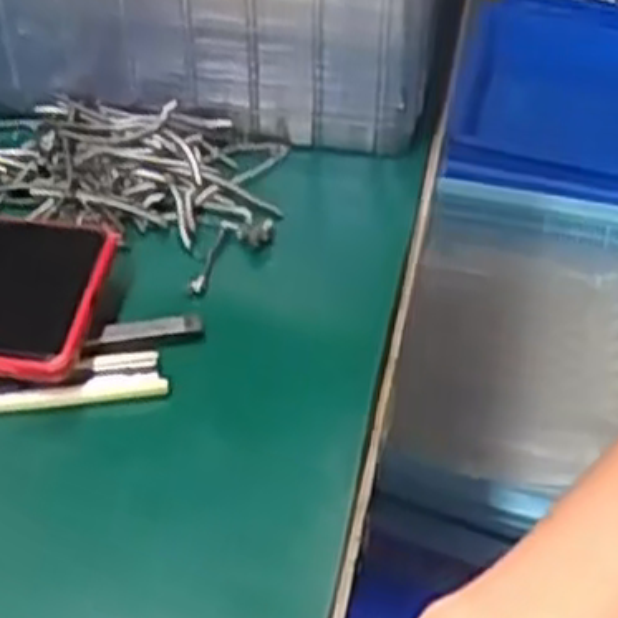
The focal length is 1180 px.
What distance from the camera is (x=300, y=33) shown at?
0.49 m

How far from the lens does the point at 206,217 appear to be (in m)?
0.50

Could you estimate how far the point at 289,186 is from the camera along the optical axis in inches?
20.47

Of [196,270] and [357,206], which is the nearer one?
[196,270]

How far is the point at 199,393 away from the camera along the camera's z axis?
438 millimetres

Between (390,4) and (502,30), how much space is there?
99.3 cm

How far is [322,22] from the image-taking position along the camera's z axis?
1.593 feet

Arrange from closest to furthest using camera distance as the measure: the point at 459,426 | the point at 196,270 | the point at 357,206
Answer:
the point at 196,270 < the point at 357,206 < the point at 459,426

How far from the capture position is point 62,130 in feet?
1.68

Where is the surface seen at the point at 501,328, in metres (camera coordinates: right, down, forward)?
(0.130, 0.013, 0.808)

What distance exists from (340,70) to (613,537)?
24.8cm

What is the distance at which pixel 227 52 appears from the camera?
0.50 meters

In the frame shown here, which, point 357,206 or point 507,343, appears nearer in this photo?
point 357,206

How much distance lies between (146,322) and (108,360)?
24 mm

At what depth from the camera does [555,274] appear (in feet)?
2.82

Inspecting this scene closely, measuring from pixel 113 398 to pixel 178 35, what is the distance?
0.16 meters

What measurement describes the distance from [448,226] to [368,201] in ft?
1.17

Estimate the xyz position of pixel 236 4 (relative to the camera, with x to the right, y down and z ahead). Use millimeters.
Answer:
(-30, -125, 483)

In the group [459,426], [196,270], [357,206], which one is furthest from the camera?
[459,426]

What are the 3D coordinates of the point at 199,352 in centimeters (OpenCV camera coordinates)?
(-4.2, 1.6, 44.8)

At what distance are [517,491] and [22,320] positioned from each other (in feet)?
1.34

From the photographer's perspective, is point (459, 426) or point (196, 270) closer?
point (196, 270)

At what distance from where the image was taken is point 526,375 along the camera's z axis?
781 millimetres
